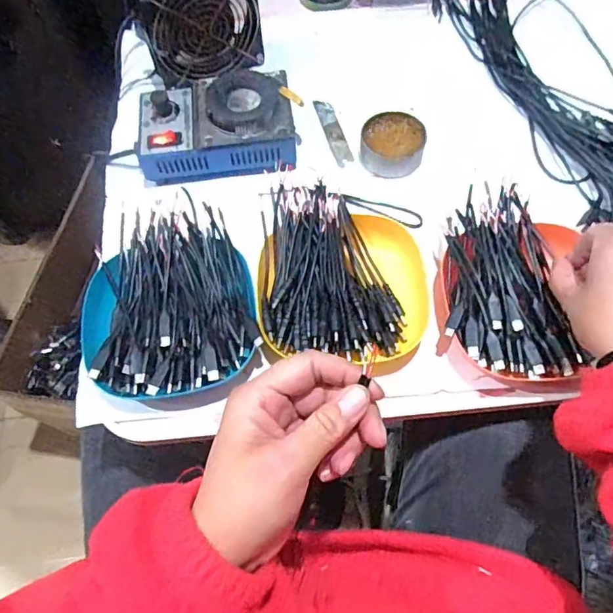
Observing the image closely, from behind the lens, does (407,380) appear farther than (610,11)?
No

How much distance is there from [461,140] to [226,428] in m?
0.407

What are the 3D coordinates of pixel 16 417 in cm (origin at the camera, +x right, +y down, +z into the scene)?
(-52.7, 20.1, 94.5)

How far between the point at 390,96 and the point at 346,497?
0.518 m

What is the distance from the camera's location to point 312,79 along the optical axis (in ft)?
1.888

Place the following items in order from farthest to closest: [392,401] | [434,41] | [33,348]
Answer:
[33,348] > [434,41] > [392,401]

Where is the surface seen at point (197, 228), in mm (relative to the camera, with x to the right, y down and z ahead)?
(-93, -67, 444)

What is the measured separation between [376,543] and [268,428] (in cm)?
20.2

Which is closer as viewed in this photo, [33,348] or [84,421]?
[84,421]

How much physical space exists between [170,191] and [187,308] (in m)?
0.104

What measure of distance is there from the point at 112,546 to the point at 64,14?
811 millimetres

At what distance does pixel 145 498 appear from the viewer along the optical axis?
11.09 inches

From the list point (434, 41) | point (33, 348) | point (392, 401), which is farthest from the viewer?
point (33, 348)

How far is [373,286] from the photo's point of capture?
0.437 m

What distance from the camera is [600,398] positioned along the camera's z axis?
1.013 ft

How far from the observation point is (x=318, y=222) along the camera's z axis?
437 mm

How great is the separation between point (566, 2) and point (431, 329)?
0.467m

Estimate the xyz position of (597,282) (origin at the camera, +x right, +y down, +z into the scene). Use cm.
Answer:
(18.8, -1.5, 33.5)

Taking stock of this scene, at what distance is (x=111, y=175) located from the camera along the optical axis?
0.527 m

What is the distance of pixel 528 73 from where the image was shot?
0.555 metres

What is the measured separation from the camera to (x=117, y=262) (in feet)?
1.457

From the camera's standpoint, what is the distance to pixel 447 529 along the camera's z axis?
437 millimetres

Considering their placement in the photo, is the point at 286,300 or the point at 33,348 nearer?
the point at 286,300
